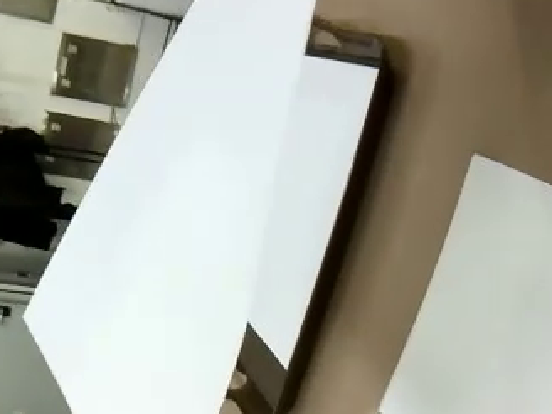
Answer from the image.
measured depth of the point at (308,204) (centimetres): 59.6
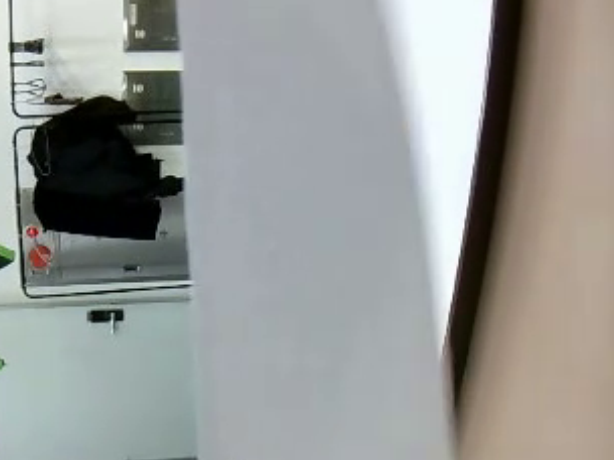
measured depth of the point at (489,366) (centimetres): 47.0
